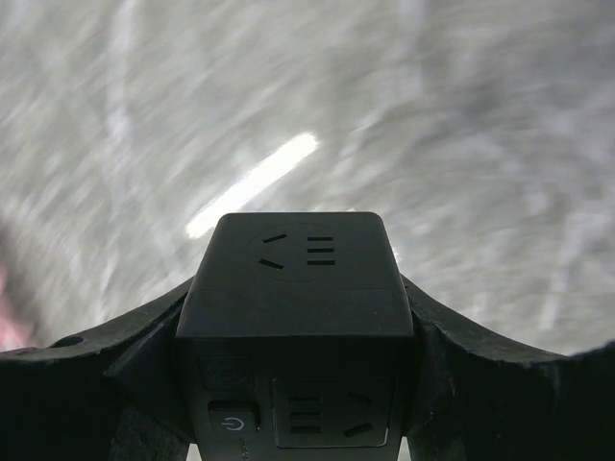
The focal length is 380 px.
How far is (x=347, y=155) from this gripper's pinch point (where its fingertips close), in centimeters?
12.5

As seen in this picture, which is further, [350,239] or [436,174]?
[436,174]

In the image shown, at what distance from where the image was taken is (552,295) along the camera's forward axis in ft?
0.805

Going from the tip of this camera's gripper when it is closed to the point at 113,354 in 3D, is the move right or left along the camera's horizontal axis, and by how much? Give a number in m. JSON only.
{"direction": "left", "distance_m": 0.033}

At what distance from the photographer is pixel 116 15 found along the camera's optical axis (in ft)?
0.855

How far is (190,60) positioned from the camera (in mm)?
257

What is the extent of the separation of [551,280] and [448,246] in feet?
0.224

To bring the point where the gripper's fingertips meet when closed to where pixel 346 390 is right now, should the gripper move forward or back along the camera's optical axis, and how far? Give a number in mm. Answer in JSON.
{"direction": "back", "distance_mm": 57}

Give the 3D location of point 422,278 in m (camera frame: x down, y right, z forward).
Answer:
(0.035, 0.075, 0.264)

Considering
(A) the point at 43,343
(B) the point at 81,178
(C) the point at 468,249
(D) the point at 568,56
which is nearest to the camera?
(D) the point at 568,56

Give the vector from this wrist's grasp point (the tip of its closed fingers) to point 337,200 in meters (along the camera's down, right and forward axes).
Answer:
(-0.038, 0.021, 0.112)

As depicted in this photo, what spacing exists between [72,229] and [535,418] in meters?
0.373

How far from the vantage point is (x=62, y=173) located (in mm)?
314

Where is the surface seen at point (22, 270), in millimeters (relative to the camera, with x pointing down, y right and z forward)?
(41, -284, 362)

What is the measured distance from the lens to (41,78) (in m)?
0.291

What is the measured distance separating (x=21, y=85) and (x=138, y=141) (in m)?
0.111

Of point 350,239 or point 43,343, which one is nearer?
point 350,239

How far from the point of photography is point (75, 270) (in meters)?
0.344

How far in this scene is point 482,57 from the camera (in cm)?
21.4

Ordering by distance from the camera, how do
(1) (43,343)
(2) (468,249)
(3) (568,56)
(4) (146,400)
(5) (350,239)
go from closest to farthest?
(4) (146,400), (5) (350,239), (3) (568,56), (2) (468,249), (1) (43,343)

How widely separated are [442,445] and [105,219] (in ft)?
1.049

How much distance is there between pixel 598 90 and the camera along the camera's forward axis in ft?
0.675

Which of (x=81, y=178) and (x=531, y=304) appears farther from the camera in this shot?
(x=81, y=178)

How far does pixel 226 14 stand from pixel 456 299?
0.804 feet

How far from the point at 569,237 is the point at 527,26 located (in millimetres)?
127

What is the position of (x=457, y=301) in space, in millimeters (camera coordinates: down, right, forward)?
(51, 100, 263)

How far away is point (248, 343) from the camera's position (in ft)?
0.281
